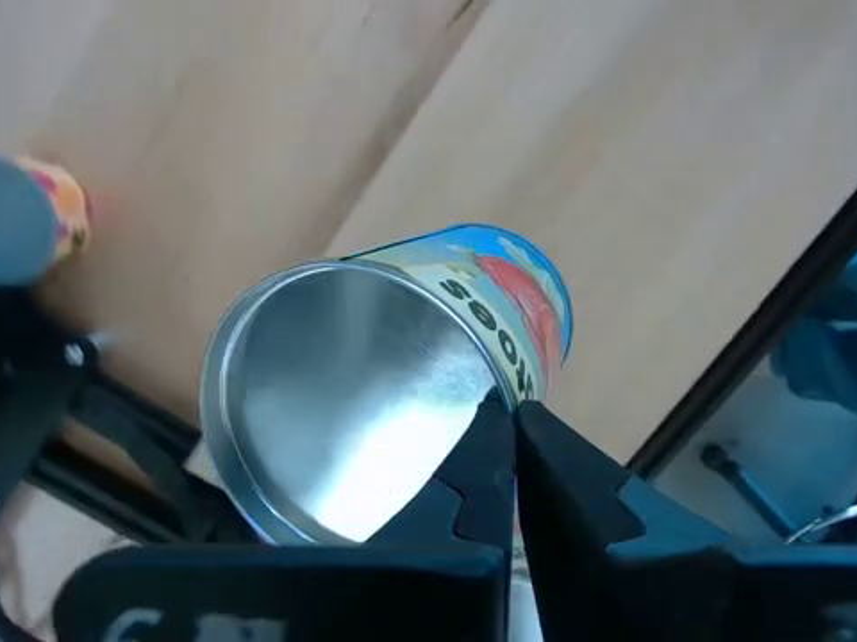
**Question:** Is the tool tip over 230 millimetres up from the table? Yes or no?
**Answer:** no

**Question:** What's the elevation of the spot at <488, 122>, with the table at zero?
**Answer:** about 0 millimetres

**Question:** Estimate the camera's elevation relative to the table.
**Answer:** about 283 millimetres

